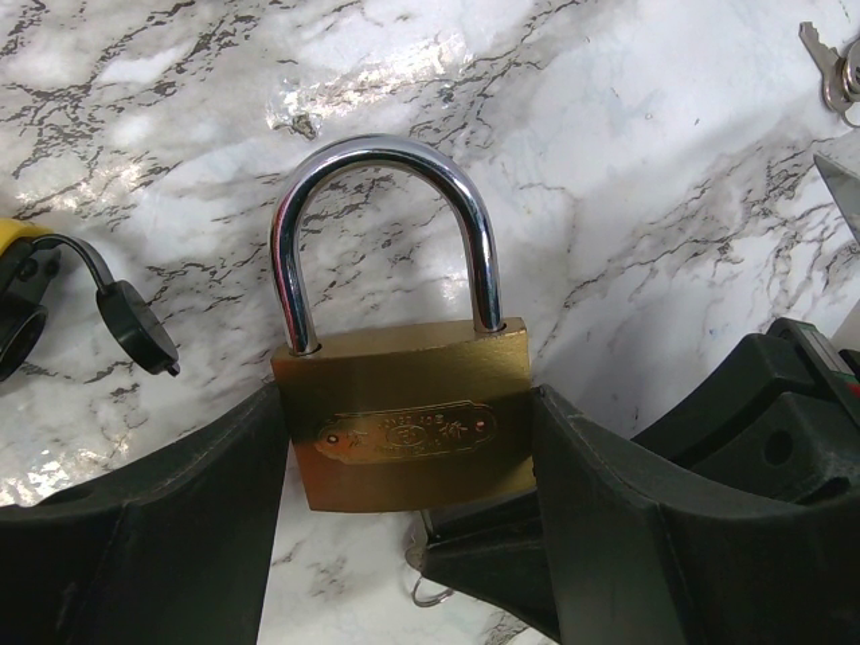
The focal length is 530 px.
**A person stands across from the camera looking straight at it. To that person, is the brass padlock on the left or right side of the thin metal key at x=825, y=57?**
right

**Suppose the picture is mirrored top-to-bottom. Is the brass padlock then to the left or right of the thin metal key at x=825, y=57?**
left

**Sweeping your gaze up the frame from its lower edge, which would you notice first, the brass padlock or the thin metal key at x=825, y=57?**
the brass padlock

